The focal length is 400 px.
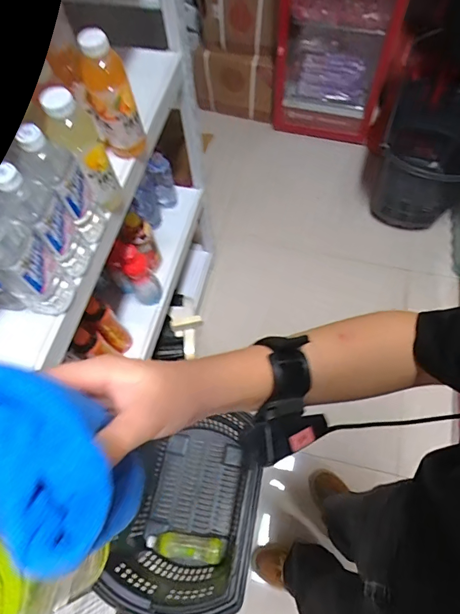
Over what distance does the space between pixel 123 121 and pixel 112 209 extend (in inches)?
5.64

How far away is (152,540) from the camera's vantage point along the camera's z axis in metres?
1.209

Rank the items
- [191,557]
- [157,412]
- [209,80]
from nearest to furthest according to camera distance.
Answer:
1. [157,412]
2. [191,557]
3. [209,80]

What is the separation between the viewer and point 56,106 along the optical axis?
1.692 ft

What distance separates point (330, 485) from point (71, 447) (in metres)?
1.270

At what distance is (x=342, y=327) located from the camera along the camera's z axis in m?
0.346

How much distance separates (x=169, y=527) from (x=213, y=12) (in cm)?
199.7

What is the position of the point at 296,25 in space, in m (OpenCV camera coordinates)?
(0.315, -1.326, 1.874)

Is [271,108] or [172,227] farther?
[271,108]

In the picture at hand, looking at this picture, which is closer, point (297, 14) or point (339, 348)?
point (339, 348)

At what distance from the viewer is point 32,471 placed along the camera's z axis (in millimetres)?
180

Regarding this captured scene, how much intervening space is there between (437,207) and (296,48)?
94.7 centimetres

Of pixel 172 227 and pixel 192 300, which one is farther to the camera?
pixel 192 300

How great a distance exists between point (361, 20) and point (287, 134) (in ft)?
2.110

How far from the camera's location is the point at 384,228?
1.946 meters

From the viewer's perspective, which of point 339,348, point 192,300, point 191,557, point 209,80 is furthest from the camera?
point 209,80

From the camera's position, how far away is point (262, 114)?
7.003 ft

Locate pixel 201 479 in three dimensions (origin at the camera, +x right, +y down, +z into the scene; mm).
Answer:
(-95, 572, 1324)

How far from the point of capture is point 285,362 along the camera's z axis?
1.026 feet

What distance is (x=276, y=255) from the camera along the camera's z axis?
1.771 metres

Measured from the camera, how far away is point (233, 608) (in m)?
0.862

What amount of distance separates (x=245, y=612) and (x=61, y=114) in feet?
4.370

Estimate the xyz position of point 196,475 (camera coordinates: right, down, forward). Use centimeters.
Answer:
(-11.0, 56.1, 132.4)
